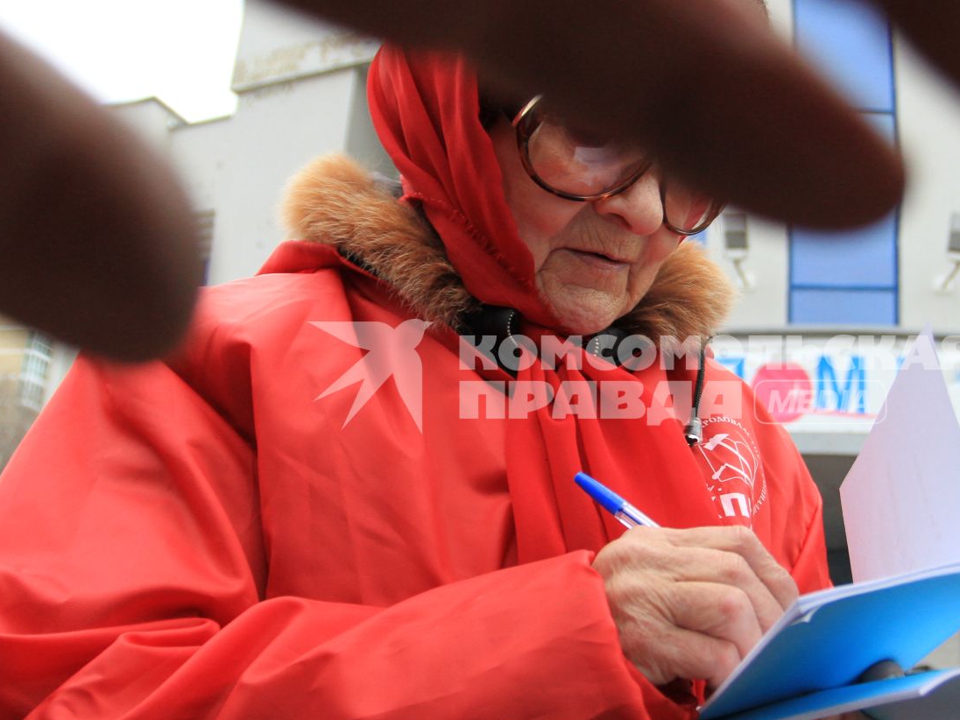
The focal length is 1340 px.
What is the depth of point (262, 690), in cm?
55.1
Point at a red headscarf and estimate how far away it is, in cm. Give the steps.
Pixel: (508, 277)
Edge pixels: (387, 45), (619, 529)
Apparent size = √((619 - 387)² + (529 - 45)²) = 537 px
Real size ≈ 29.1 cm
Depth = focal length × real size / apparent size = 1340 × 29.1 / 537 = 72.6 cm
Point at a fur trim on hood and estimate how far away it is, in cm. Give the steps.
Pixel: (430, 271)
Edge pixels: (279, 210), (726, 317)
Apparent size = √((726 - 279)² + (317 - 210)²) = 460 px
Real size ≈ 26.0 cm
Depth = focal length × real size / apparent size = 1340 × 26.0 / 460 = 75.7 cm
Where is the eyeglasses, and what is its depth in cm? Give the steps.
Pixel: (598, 168)
Edge pixels: (513, 128), (715, 220)
Apparent size = √((715 - 513)² + (220 - 128)²) = 222 px
Real size ≈ 12.2 cm
Depth = focal length × real size / apparent size = 1340 × 12.2 / 222 = 73.6 cm
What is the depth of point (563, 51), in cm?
30.9
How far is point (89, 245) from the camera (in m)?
0.314
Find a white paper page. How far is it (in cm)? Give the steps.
Pixel: (921, 485)
Edge pixels: (914, 337), (935, 568)
Apparent size = √((935 - 914)² + (568 - 337)²) = 232 px
Real size ≈ 11.9 cm
Depth = focal length × real size / apparent size = 1340 × 11.9 / 232 = 68.7 cm
